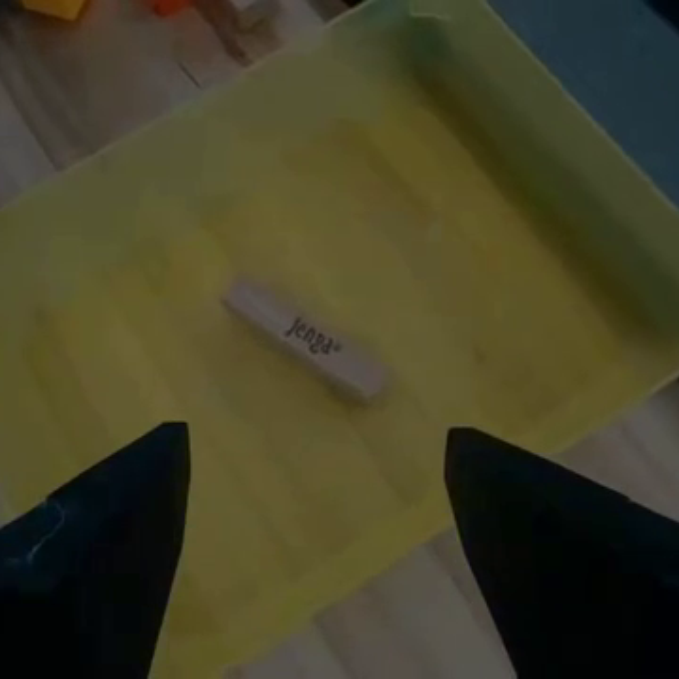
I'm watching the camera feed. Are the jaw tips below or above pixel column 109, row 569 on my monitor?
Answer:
The jaw tips appear above pixel column 109, row 569 in the picture.
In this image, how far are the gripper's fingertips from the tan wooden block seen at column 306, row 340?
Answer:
My estimate: 0.145 metres.
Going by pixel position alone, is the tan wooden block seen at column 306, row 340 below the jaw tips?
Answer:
No.
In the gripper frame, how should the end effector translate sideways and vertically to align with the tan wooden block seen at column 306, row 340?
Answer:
To line the gripper up with the tan wooden block seen at column 306, row 340 in its own frame, it should move 0.005 metres right and 0.032 metres down.
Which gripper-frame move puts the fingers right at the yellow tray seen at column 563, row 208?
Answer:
Move the gripper 0.118 metres right, 0.017 metres up and 0.175 metres forward.
